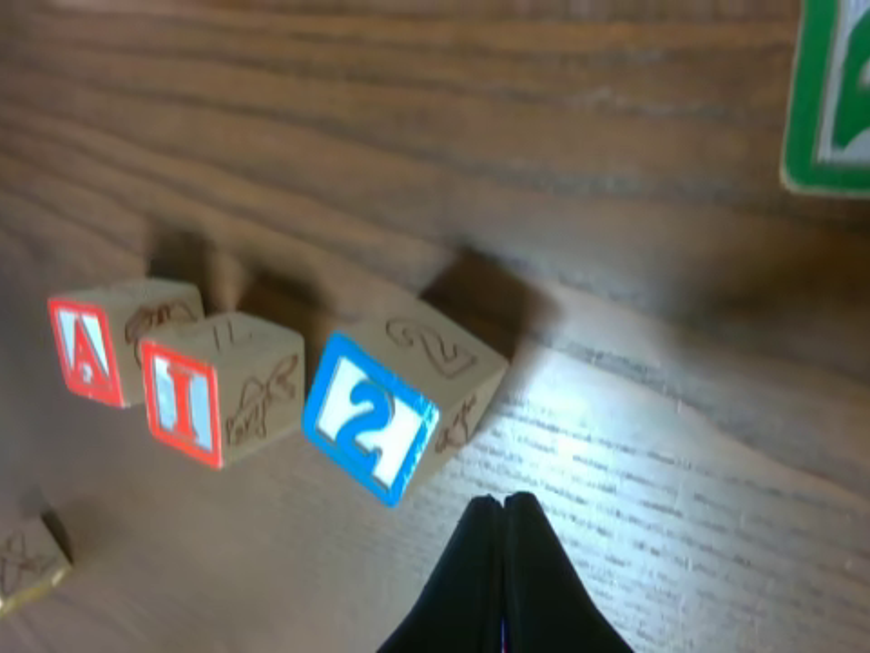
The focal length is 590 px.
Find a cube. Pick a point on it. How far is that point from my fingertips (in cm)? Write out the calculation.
Where the fingertips would meet: pixel (493, 540), depth ≈ 9.5 cm
Cube: pixel (223, 378), depth ≈ 14.4 cm
Ahead = object depth - fingertip depth = 14.4 - 9.5 = 4.9 cm
Right of the fingertips ≈ -6.6 cm
Down from the fingertips ≈ -2.2 cm
Distance = √(ahead² + right² + down²) = √(4.9² + (-6.6)² + (-2.2)²) = 8.5 cm
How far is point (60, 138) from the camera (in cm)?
19.9
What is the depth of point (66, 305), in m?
0.17
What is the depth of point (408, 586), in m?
0.17
